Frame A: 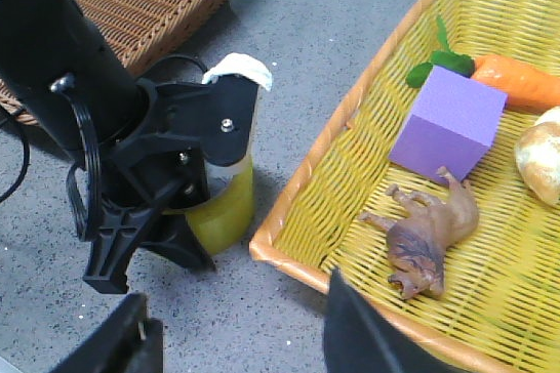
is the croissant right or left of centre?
right

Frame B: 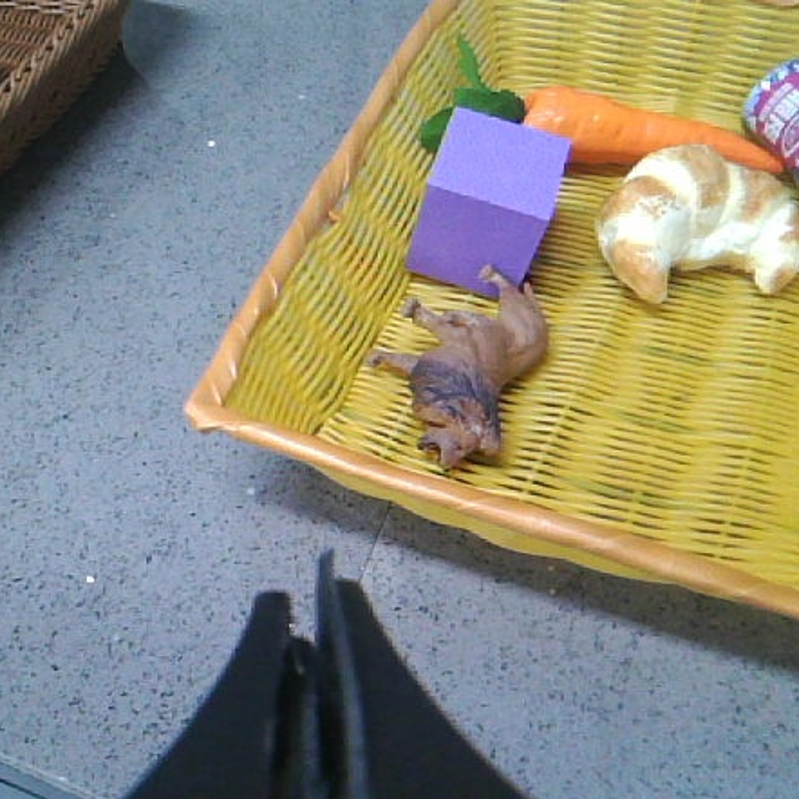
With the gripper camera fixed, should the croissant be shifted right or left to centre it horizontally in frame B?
left

